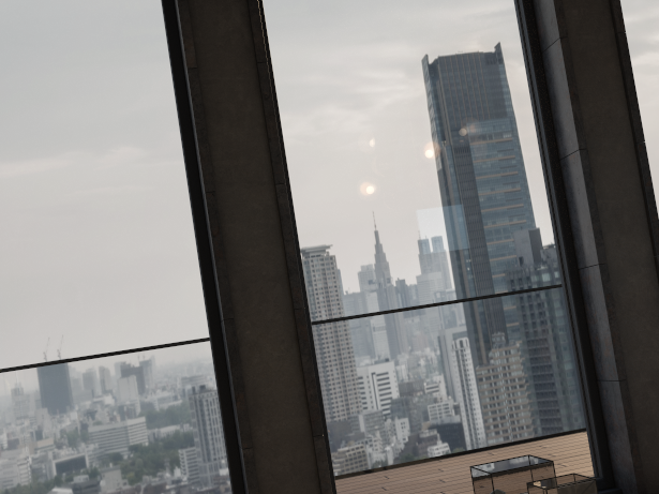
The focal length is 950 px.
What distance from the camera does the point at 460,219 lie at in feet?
16.3

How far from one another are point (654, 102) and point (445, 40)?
1254mm

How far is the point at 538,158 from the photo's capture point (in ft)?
16.7

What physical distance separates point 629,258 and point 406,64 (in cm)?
156

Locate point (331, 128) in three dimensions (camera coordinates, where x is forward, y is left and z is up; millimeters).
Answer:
(4931, -14, 615)

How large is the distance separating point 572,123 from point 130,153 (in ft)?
7.37

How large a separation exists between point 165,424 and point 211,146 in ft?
4.45

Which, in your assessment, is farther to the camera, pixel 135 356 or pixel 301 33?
pixel 301 33

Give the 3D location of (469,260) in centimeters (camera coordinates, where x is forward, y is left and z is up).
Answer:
(496, -74, -7)

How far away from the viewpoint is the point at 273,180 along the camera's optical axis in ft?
15.0

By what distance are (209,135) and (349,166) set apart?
30.5 inches

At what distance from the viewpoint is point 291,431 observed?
175 inches

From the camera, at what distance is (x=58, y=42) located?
15.6ft

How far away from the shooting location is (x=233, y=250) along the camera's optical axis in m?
4.50

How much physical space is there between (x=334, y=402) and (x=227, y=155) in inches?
52.4

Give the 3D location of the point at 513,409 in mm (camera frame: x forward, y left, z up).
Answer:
(4895, -967, -855)

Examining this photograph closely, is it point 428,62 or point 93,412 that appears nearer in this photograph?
point 93,412

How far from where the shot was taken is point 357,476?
4727 millimetres

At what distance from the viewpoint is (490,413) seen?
16.0 feet

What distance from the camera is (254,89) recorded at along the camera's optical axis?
461 cm
